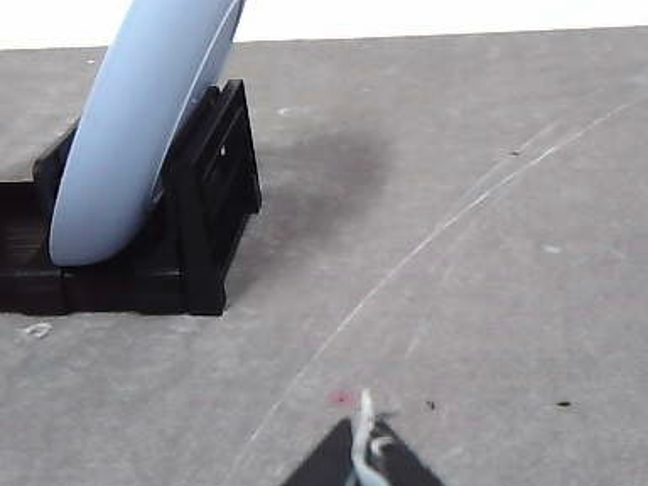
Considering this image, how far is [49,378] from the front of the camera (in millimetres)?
340

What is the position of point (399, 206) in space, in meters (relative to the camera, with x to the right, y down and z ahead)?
(0.045, -0.022, 0.457)

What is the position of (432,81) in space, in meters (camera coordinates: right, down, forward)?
(0.091, -0.134, 0.639)

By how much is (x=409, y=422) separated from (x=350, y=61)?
0.47 metres

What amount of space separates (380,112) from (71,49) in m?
0.36

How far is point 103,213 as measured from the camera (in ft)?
1.04

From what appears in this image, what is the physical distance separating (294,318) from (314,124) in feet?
0.81

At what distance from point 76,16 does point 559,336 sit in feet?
1.96

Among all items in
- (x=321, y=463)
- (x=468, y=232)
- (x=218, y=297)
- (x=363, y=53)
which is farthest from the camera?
(x=363, y=53)

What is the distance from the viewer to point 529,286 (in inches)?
14.67

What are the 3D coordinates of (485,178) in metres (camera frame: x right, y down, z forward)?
(0.102, -0.041, 0.479)

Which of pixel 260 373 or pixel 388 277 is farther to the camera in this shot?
pixel 388 277

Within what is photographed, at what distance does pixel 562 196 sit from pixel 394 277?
0.432 feet

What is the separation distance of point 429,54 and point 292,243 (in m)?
0.35

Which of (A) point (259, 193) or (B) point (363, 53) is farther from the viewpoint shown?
(B) point (363, 53)

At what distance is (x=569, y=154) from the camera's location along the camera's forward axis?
1.639 feet

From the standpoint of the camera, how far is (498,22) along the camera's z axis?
2.375 feet

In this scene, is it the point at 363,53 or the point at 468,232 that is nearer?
the point at 468,232

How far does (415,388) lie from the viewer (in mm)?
315

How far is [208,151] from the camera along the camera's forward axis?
36.0 centimetres

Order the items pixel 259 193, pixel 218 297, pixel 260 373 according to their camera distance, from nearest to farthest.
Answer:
pixel 260 373 → pixel 218 297 → pixel 259 193

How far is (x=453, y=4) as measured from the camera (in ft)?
2.36

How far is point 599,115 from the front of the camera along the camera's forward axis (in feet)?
1.81
